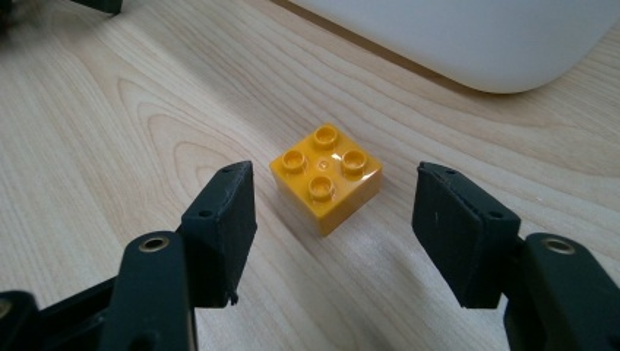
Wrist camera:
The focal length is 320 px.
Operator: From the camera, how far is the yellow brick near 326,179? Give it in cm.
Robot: roughly 11.5 cm
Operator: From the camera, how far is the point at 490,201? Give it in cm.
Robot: roughly 7.5 cm
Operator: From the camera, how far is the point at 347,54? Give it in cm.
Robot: roughly 18.2 cm
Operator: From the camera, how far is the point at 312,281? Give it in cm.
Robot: roughly 11.9 cm
